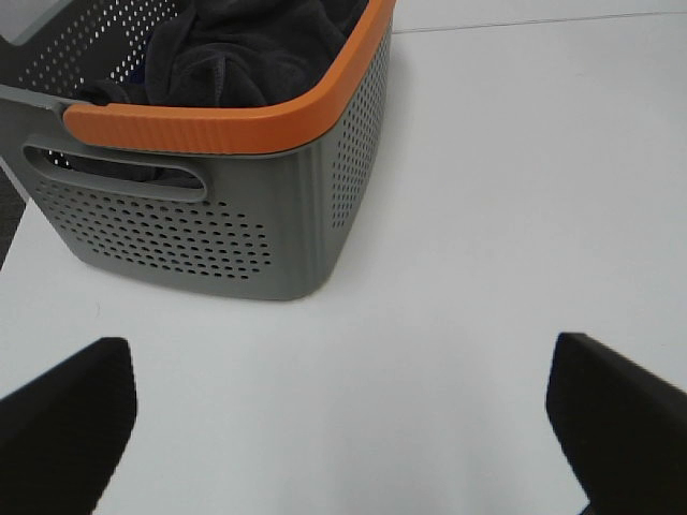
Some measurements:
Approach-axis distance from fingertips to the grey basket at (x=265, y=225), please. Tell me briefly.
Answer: I'd say 8.8 inches.
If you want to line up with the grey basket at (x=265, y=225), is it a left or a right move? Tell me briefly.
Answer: The answer is left.
